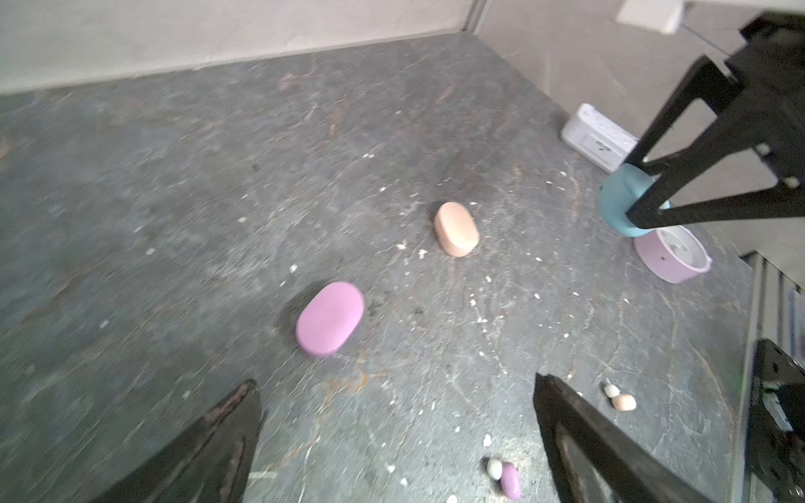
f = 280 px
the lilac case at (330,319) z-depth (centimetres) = 22.6
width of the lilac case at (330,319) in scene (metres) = 0.042
